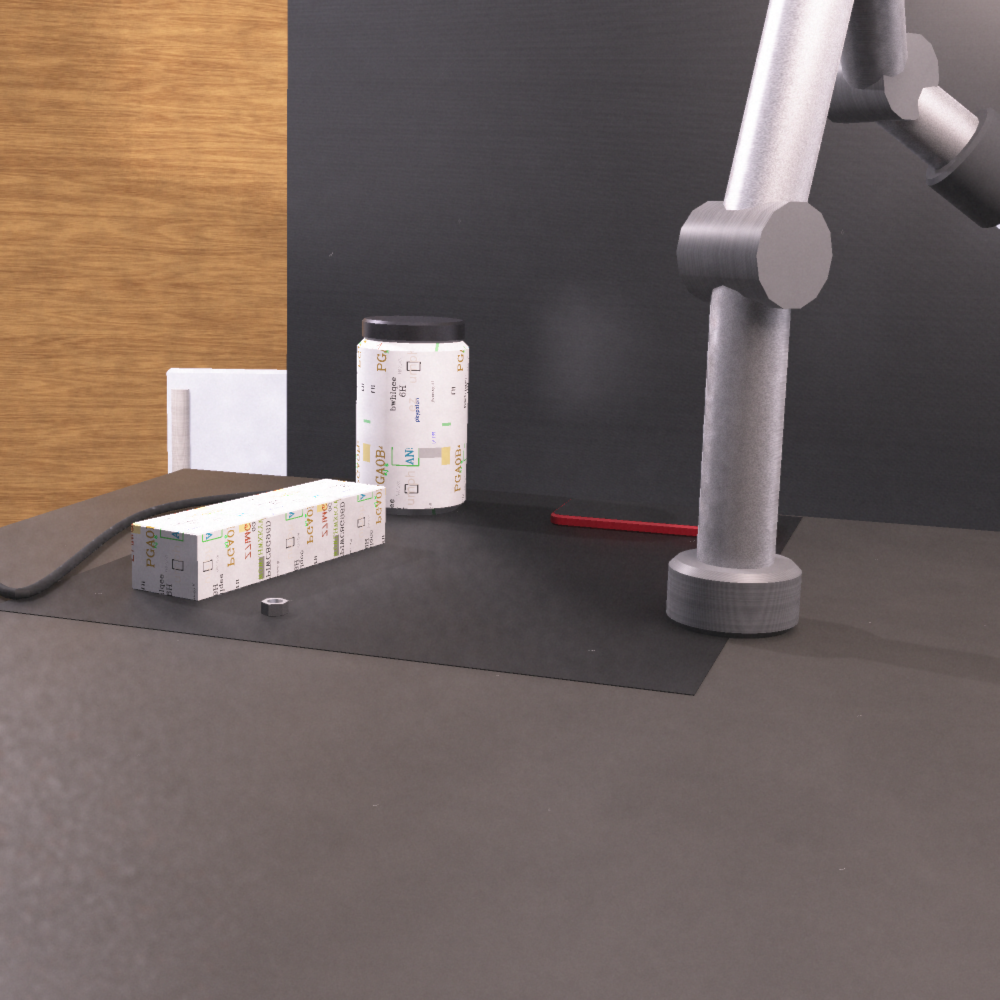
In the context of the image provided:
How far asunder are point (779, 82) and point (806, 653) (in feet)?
0.953

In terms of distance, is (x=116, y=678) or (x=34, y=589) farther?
(x=34, y=589)

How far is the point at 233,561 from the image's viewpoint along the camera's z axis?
840 mm

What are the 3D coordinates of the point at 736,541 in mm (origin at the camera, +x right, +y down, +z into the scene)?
(125, 22, 777)

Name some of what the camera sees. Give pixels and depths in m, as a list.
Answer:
- box (255,538): 0.855 m
- phone (628,517): 1.047 m

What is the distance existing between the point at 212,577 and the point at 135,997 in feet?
1.426

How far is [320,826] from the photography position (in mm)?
522

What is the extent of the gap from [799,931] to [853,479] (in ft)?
3.039

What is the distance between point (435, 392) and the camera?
105.5 centimetres

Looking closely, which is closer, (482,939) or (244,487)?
(482,939)

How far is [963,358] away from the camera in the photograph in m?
1.296

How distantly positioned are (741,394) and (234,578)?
30.4 cm

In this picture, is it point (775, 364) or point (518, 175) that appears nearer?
point (775, 364)

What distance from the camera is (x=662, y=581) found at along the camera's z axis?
0.895m

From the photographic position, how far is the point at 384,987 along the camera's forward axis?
41.4 centimetres

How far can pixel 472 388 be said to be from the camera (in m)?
1.420

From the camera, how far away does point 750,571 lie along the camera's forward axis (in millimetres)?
774

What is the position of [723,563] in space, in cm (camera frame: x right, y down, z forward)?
(11.8, 3.4, 78.1)
